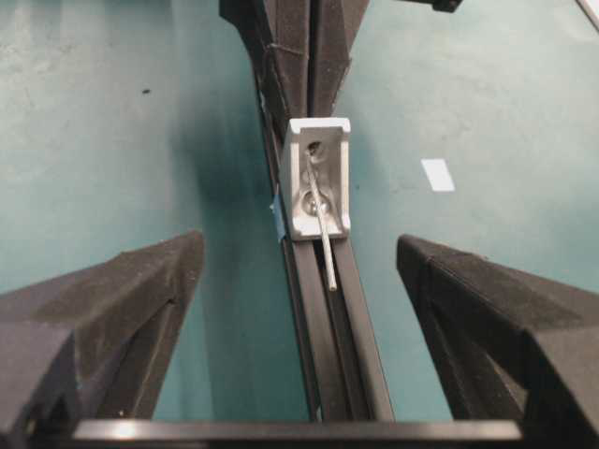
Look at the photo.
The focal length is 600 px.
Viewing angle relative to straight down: 36 degrees
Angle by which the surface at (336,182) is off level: 79 degrees
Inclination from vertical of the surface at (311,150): 5 degrees
